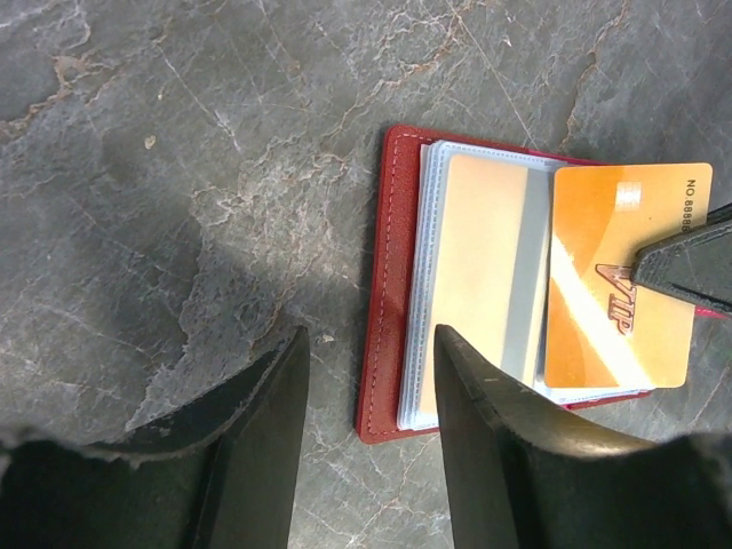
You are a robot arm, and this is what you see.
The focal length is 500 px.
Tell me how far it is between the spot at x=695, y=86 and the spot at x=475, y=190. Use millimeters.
140 mm
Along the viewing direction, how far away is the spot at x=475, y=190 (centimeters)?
16 cm
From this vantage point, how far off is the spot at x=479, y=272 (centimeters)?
17 cm
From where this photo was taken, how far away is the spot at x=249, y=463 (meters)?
0.08 m
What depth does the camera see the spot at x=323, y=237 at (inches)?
6 in
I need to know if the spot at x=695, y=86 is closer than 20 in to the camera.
yes
